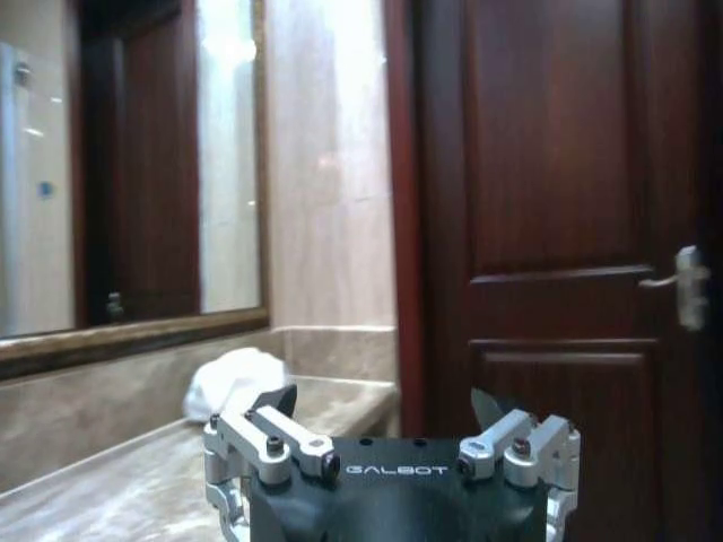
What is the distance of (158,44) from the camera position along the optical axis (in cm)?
155.7

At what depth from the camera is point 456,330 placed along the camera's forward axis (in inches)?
42.66

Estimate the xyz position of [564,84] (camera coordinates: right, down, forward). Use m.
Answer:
(0.522, -0.385, 0.971)

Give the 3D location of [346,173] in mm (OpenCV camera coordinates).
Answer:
(-64, -240, 1129)

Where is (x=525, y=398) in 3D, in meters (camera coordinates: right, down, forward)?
(0.437, 0.248, 1.012)

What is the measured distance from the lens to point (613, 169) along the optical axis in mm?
929

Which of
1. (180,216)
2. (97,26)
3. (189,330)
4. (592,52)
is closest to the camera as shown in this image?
(189,330)

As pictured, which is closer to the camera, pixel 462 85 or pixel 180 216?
pixel 462 85

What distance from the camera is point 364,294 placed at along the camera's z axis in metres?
1.096

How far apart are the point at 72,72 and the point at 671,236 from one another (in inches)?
87.78

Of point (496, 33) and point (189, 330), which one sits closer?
point (189, 330)

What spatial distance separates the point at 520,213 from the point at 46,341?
105.1cm

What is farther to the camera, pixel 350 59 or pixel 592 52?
pixel 350 59

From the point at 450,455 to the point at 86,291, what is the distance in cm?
190.4

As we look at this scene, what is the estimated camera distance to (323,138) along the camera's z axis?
116.5 centimetres

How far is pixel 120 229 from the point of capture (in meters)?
1.640

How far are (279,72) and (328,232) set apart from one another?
453 mm

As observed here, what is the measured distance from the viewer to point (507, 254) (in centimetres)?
103.1

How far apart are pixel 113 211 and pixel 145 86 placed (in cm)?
44.4

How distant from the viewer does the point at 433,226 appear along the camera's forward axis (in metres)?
1.112

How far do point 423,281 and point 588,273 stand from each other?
0.425 meters

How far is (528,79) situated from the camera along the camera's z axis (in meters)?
1.006

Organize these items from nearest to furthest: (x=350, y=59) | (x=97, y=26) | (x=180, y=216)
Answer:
1. (x=350, y=59)
2. (x=180, y=216)
3. (x=97, y=26)
